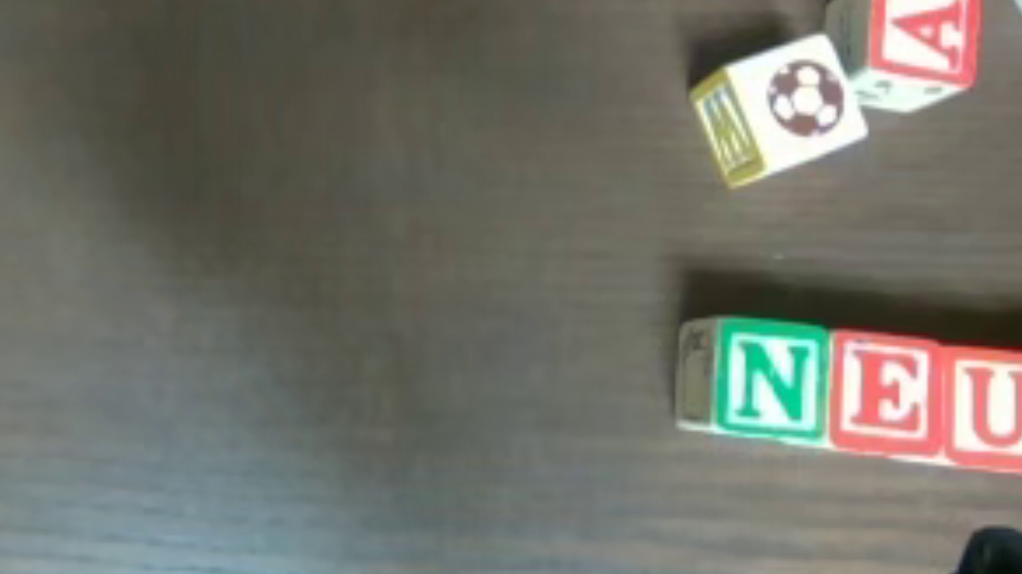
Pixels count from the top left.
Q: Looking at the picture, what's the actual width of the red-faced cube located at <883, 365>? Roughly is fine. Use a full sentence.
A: The real-world width of the red-faced cube located at <883, 365> is close to 3 cm.
